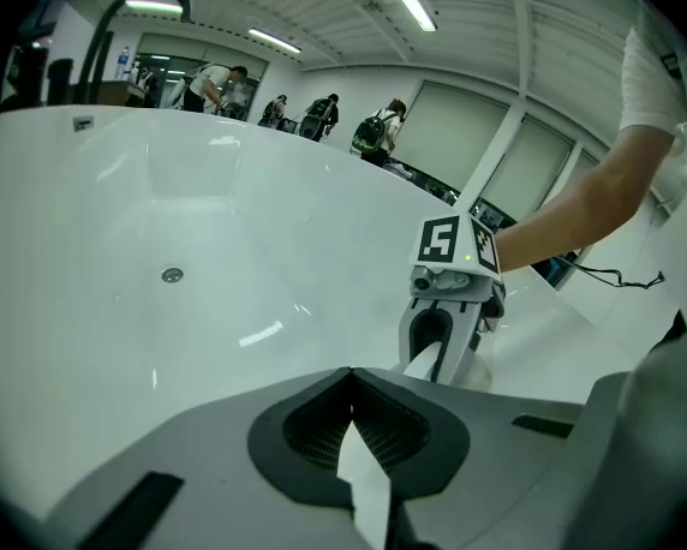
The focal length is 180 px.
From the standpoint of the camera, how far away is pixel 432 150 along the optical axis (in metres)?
2.544

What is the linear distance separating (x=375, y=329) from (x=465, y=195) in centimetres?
287.7

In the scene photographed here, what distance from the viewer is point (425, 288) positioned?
0.674ft

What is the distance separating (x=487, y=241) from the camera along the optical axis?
170 mm

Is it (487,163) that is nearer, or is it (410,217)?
(410,217)

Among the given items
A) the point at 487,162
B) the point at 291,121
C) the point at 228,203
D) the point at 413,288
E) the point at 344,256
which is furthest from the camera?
the point at 291,121

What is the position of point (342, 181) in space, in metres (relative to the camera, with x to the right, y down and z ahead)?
(-0.003, -0.262, 0.480)

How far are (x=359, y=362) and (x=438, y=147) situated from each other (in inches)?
136.84

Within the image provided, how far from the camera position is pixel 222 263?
1.814ft

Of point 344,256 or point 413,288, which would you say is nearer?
point 413,288

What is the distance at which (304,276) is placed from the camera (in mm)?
551

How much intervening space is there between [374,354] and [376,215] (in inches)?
13.72

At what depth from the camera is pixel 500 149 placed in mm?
1809

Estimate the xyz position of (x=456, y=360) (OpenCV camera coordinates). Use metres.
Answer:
(0.109, 0.082, 0.146)

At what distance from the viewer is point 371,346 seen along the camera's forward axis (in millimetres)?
436

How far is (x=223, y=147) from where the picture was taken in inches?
29.52

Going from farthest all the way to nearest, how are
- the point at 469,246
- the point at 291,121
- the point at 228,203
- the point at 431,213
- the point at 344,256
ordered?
the point at 291,121
the point at 228,203
the point at 344,256
the point at 431,213
the point at 469,246

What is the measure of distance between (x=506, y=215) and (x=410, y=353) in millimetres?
3060

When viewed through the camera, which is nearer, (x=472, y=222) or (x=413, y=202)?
(x=472, y=222)

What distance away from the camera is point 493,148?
73.53 inches

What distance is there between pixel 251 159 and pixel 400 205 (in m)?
0.837

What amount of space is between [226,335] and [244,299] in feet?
0.409

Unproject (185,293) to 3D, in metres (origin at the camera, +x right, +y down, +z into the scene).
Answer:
(-0.442, 0.048, 0.418)
